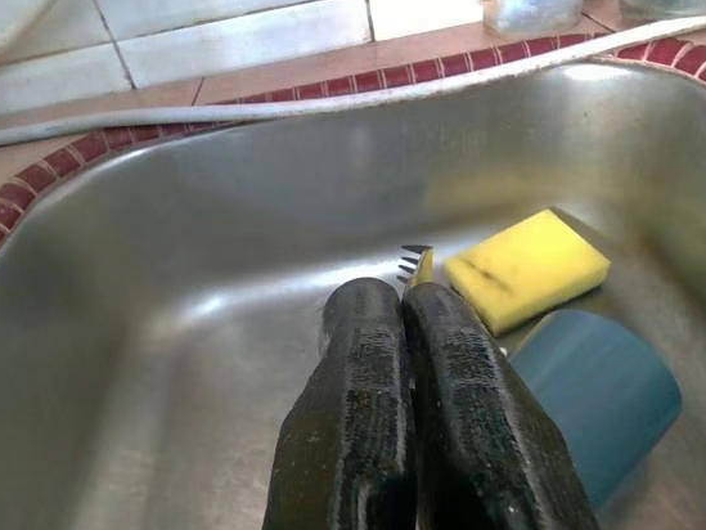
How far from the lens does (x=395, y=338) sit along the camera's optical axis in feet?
0.248

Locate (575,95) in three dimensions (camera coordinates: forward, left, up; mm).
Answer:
(321, -139, 106)

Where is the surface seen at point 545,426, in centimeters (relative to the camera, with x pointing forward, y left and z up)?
(6.3, -2.4, -2.0)

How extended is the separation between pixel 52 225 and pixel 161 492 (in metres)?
0.167

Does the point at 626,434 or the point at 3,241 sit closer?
the point at 626,434

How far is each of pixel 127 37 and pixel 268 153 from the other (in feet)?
0.463

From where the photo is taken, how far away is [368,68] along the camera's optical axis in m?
0.347

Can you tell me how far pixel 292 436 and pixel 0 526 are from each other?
0.240 metres

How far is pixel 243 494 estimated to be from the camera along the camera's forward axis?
0.298m

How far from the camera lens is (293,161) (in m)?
0.344

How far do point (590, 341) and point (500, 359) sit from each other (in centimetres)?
19.6

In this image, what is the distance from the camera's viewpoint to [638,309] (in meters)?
0.328

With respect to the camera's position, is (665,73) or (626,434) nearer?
(626,434)

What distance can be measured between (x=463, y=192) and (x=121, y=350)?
257 millimetres

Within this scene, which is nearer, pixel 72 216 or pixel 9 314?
pixel 9 314

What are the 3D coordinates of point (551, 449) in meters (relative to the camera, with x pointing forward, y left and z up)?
(0.061, -0.023, -0.022)

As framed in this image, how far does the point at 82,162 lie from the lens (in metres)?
0.327

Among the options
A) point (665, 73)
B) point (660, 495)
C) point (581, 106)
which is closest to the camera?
point (660, 495)

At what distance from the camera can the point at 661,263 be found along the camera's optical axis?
0.325 m

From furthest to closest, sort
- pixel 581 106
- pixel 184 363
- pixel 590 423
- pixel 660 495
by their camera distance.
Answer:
1. pixel 184 363
2. pixel 581 106
3. pixel 660 495
4. pixel 590 423

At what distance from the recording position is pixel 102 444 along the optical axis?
30.5 cm

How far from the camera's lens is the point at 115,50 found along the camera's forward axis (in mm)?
374

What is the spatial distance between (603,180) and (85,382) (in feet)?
1.153
